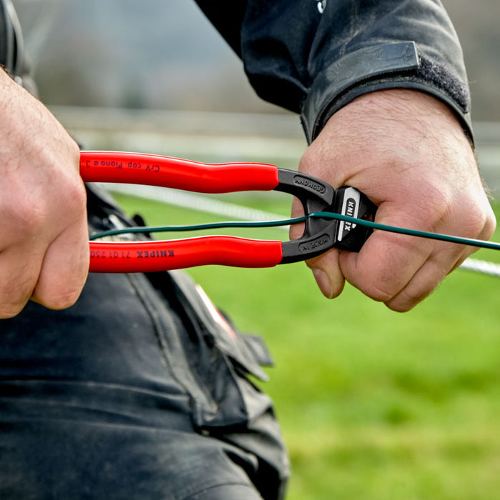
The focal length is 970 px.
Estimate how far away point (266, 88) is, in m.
0.696
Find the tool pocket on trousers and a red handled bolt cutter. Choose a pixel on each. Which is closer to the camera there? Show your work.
Tool pocket on trousers: at (217, 357), depth ≈ 70.6 cm
Red handled bolt cutter: at (223, 183), depth ≈ 56.6 cm
Comparison: 56.6 < 70.6
Answer: red handled bolt cutter
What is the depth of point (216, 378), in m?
0.698
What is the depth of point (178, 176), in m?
0.548
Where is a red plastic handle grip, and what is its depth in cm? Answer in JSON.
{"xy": [176, 172], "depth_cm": 54.7}
